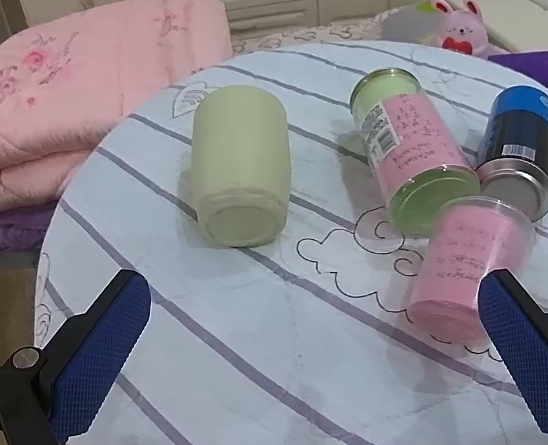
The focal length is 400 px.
From where the picture was taken, the folded pink quilt at pixel (61, 95) is about 83 cm away.
A string stretched from the folded pink quilt at pixel (61, 95) to the striped cloth at pixel (294, 379) would measure 89 cm.
From the viewpoint of this photo, the pink label at pixel (407, 154) is 24 cm away.
The striped cloth at pixel (294, 379) lies at roughly 22 cm from the camera.
The blue-black can at pixel (521, 150) is at a depth of 23 cm.
As the crow flies, the spot at (214, 286) to the blue-black can at pixel (521, 150) is 23 cm.
Of the two, the spot at (334, 442) and the pale green cup at pixel (239, 166), the one nearest the camera is the spot at (334, 442).
